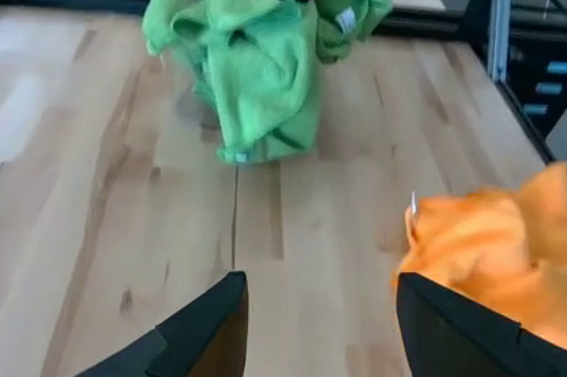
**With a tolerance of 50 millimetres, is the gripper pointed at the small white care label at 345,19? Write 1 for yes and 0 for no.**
0

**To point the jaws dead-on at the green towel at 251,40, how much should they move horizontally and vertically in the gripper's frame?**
left by 41 millimetres, up by 67 millimetres

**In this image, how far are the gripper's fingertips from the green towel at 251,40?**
329 millimetres

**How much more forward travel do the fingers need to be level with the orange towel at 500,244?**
236 millimetres

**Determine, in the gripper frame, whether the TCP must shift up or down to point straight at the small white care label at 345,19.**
up

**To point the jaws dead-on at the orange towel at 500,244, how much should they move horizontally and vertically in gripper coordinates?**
right by 167 millimetres, down by 92 millimetres

